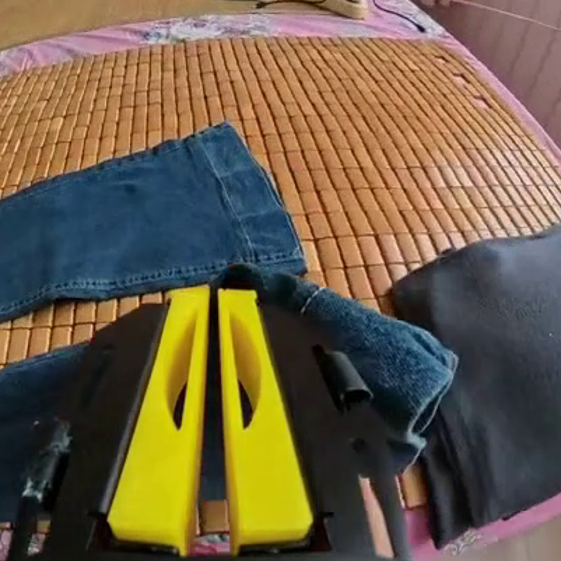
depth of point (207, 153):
54 centimetres
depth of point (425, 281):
40 centimetres
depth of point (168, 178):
51 centimetres
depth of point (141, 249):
44 centimetres
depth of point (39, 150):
55 centimetres
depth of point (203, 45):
76 centimetres
